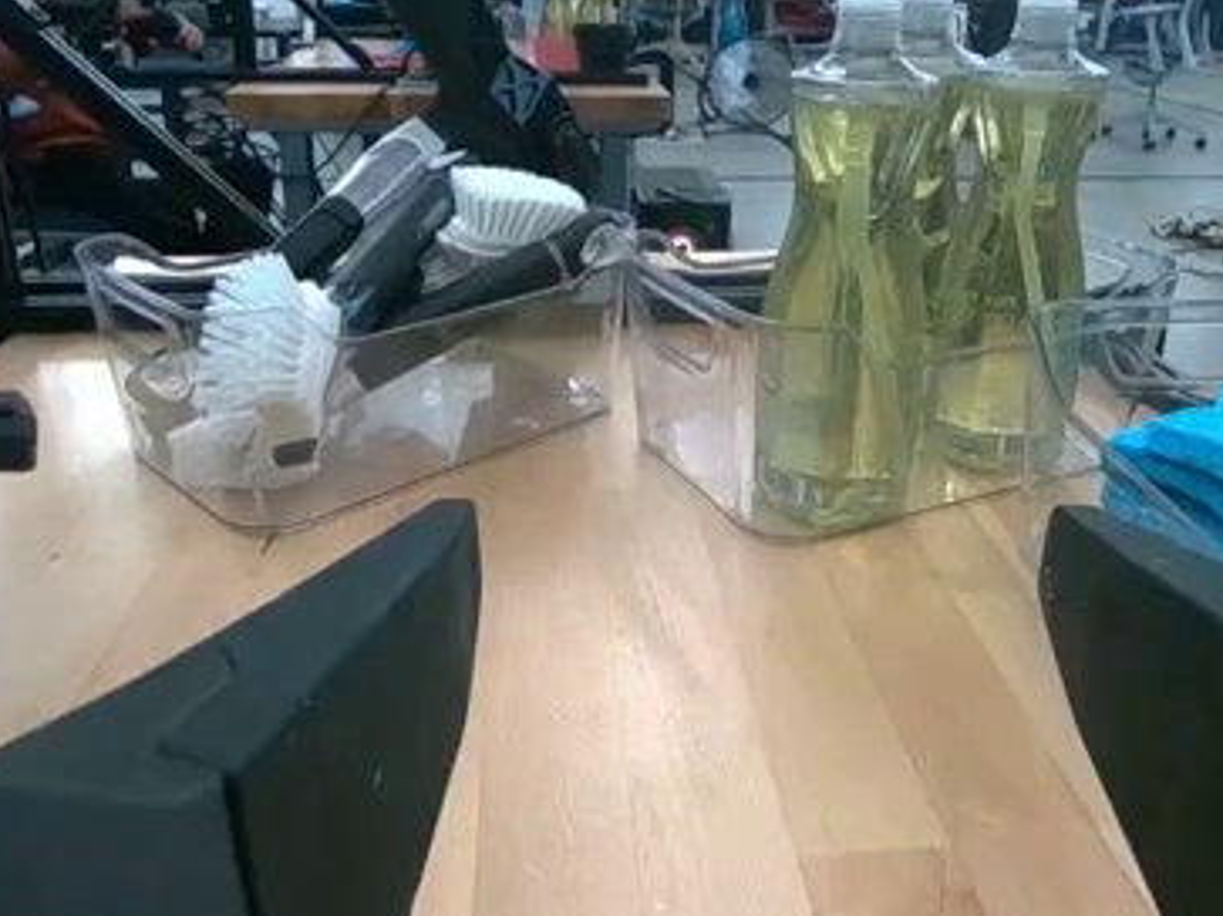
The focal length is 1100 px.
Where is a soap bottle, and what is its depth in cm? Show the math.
Position in the image: (840, 372)
Endpoints: (787, 232), (918, 238)
Span in pixels = sqrt((918 - 787)**2 + (238 - 232)**2) = 131 px
Physical span ~ 5.8 cm
Depth = focal length * physical span / span in pixels = 1100 * 5.8 / 131 = 48.7 cm
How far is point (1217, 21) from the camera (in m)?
4.067
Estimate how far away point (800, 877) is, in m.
0.324
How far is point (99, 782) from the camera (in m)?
0.056
